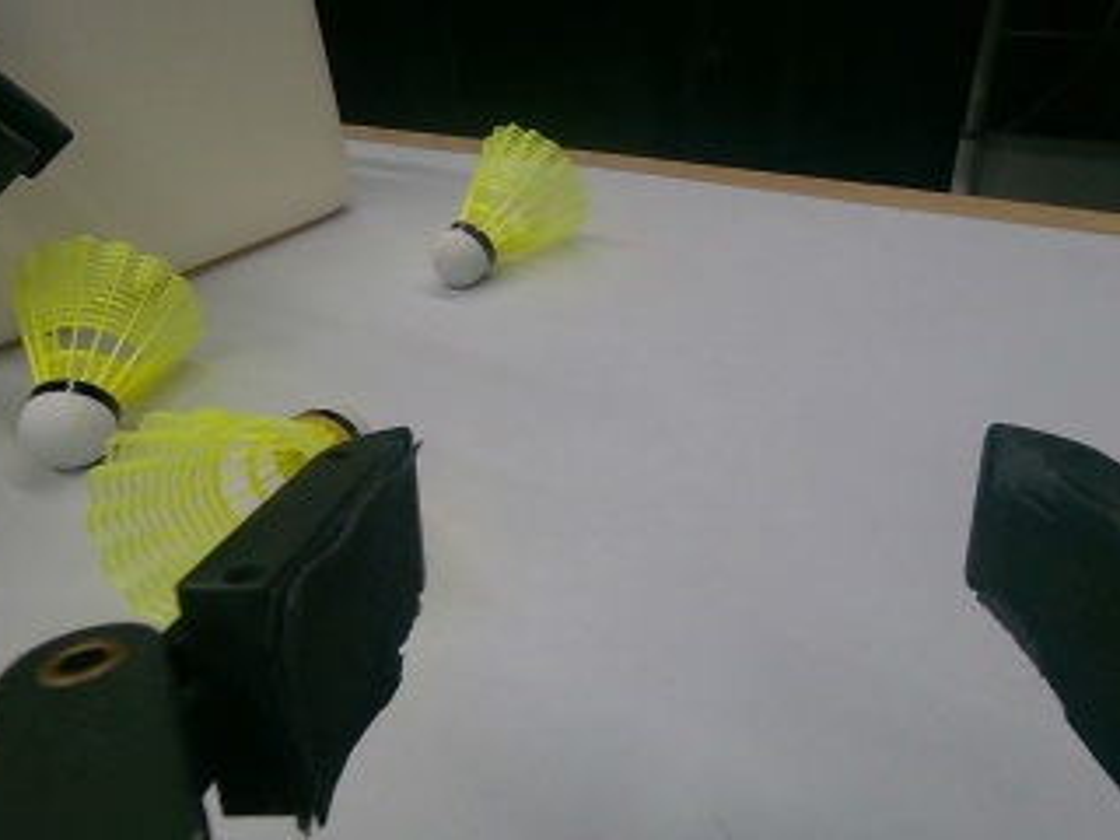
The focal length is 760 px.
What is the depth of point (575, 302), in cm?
34.9
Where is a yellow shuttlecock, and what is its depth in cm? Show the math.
Location: (523, 215)
Endpoints: (466, 196), (558, 239)
Span in the image = √((558 − 466)² + (239 − 196)²) = 102 px
True span ≈ 5.0 cm
Depth = focal length × true span ÷ span in the image = 760 × 5.0 ÷ 102 = 37.3 cm
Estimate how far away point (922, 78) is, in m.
1.544
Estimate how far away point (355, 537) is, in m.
0.074
